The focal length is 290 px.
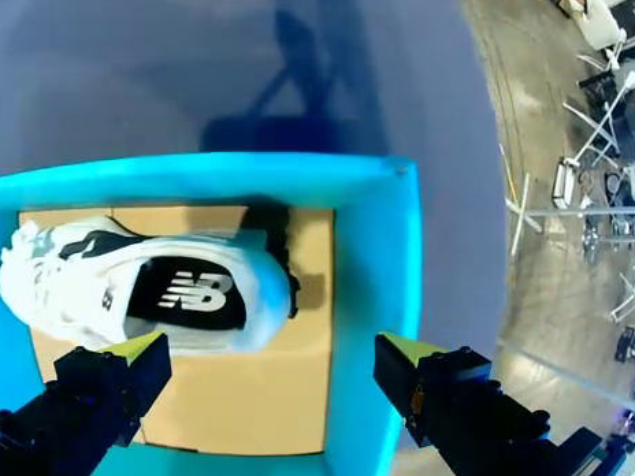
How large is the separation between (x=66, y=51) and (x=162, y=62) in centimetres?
15.9

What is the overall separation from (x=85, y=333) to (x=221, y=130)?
0.208 metres

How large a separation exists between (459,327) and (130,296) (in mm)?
334

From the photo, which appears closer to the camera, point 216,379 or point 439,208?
point 216,379

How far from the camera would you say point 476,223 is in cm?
30.6

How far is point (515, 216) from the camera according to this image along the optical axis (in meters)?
1.287

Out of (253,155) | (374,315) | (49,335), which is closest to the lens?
(253,155)

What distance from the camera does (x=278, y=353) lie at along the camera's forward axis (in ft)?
0.860

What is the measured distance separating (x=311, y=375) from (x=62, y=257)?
250 mm

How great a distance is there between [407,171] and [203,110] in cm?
20.7

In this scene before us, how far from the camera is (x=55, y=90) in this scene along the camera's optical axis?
20.1 centimetres

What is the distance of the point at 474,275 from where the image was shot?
30.9 cm

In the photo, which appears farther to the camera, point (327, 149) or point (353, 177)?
point (327, 149)

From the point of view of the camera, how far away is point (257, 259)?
0.163 metres

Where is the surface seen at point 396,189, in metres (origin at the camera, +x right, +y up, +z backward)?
(0.041, 0.024, -0.144)

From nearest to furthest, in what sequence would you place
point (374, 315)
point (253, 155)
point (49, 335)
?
point (253, 155), point (374, 315), point (49, 335)

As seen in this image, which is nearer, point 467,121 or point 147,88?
point 147,88

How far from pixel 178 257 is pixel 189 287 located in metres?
0.024

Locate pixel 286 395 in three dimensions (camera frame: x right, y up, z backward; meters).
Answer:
(-0.026, -0.162, -0.264)

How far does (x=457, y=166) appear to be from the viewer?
0.298 metres

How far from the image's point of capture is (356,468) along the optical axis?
0.175m

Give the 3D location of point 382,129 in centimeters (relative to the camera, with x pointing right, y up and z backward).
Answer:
(6.9, 11.0, -27.8)

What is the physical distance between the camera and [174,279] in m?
0.197
